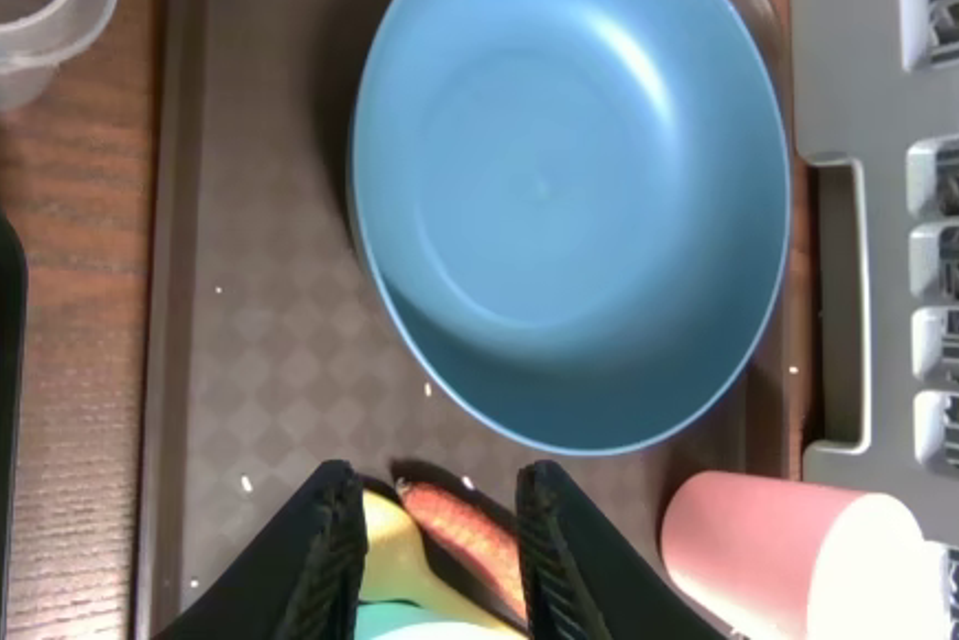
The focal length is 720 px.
Taken left-right from the claw, the pink cup near [803, 559] is located 13.5 centimeters right.
The sideways and vertical offset from the gripper's axis to the pale yellow spoon near [401, 581] is 1.1 centimeters left and 15.4 centimeters down.
The scene depth at the pink cup near [803, 559] is 25.8 centimeters.
For the fingertips to be even with the pale yellow spoon near [401, 581], the arm must advance 11.0 centimeters.
The up/down offset of the pink cup near [803, 559] from the tool axis, in the end effector's frame, is 14.4 centimeters down.
